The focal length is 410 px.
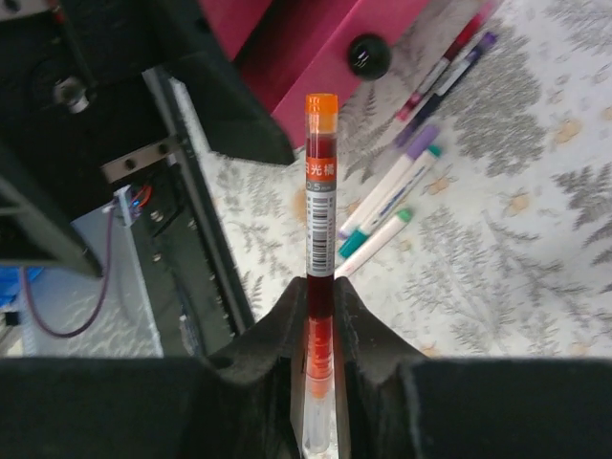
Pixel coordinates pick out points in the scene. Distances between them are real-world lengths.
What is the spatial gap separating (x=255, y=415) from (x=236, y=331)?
1.358ft

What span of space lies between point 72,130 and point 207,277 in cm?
30.9

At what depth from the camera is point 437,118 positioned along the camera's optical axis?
339 millimetres

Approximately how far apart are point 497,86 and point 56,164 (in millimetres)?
299

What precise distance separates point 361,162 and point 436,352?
0.177 m

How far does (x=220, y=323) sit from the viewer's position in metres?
0.461

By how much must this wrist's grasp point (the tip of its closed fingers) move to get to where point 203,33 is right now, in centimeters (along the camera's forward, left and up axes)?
(4.9, 5.4, 11.3)

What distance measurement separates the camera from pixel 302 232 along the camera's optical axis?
40.9 centimetres

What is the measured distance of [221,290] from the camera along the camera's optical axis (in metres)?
0.470

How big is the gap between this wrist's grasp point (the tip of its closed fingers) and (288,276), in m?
0.266

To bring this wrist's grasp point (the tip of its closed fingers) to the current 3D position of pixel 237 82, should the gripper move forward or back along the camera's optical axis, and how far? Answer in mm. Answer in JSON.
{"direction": "forward", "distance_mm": 40}

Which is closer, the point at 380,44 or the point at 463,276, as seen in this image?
the point at 380,44

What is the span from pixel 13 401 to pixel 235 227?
44.1cm

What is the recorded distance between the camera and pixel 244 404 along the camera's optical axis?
0.046 metres

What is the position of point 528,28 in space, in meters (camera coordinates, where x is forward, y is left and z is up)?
(0.304, -0.168, 0.152)

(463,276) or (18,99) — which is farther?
(463,276)

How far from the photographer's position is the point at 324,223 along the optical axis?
134 mm

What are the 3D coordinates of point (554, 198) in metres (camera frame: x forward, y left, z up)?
(0.278, -0.172, 0.022)

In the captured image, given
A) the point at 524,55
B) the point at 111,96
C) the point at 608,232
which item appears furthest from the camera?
the point at 524,55

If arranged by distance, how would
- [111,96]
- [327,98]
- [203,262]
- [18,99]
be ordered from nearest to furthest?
[327,98] < [18,99] < [111,96] < [203,262]

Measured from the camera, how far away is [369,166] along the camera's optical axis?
37.3 centimetres

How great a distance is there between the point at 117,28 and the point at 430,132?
235mm

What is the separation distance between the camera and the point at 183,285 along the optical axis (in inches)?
19.99

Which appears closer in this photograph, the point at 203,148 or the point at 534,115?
the point at 534,115

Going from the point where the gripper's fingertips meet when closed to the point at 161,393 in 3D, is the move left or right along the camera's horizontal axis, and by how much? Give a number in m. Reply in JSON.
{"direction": "left", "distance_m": 0.017}

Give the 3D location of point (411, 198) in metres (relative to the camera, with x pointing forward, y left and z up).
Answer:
(0.344, -0.089, 0.026)

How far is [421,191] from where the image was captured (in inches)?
13.35
